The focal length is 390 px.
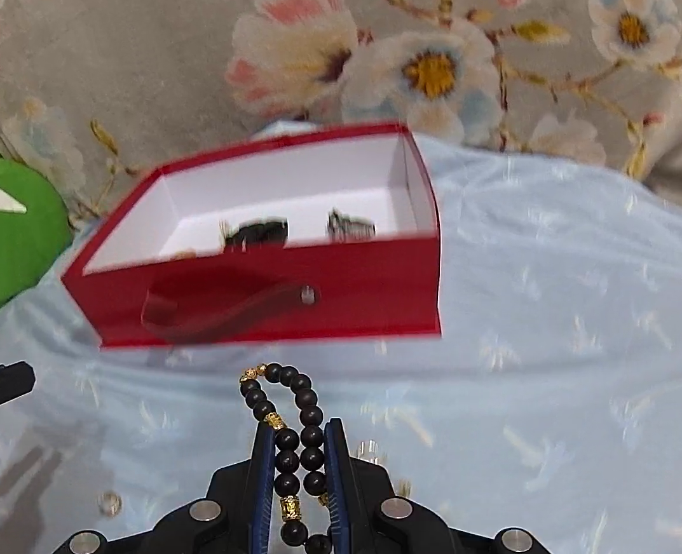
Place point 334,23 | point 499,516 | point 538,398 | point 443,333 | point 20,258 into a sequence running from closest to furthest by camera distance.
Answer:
point 499,516 → point 538,398 → point 443,333 → point 334,23 → point 20,258

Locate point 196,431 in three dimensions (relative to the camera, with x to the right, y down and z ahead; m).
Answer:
(-0.100, 0.106, 0.245)

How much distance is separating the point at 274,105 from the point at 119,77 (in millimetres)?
229

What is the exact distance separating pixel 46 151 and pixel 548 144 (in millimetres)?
797

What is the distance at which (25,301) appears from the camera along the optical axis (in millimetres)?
460

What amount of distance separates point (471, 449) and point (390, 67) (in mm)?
444

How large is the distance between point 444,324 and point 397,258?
0.281ft

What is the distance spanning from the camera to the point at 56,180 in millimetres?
559

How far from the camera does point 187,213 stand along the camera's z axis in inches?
20.60

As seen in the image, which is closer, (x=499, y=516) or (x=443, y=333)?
(x=499, y=516)

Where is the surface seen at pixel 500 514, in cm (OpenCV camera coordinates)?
(9.2, 12.5, 17.5)

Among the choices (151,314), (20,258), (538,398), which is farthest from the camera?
(20,258)

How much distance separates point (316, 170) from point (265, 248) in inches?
9.75

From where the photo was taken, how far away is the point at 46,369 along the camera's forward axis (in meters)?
0.315

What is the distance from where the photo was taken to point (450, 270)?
372 mm

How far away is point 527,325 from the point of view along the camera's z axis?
0.990 feet

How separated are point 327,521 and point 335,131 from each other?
1.326ft

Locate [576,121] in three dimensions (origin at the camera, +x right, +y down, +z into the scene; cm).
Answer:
(33.6, -23.4, 45.9)

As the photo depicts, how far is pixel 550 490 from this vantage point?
0.593 feet

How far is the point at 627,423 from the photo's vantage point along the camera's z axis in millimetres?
207

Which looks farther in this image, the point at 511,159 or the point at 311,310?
the point at 511,159

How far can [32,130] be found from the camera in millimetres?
481
